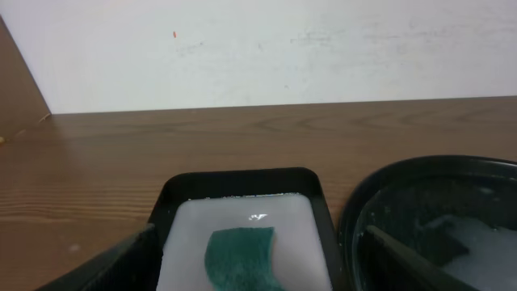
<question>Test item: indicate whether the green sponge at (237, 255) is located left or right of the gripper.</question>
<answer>left</answer>
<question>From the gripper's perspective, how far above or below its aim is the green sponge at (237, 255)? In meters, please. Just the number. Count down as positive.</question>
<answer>0.125</answer>
